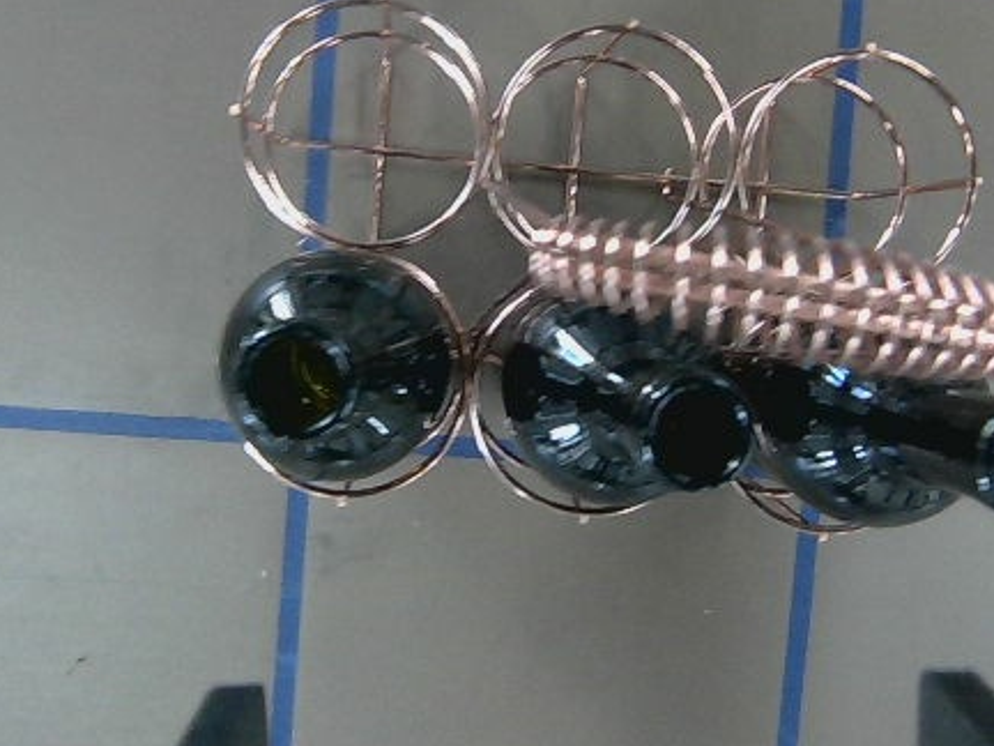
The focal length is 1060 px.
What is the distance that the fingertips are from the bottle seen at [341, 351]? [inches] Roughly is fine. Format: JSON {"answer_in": 4}
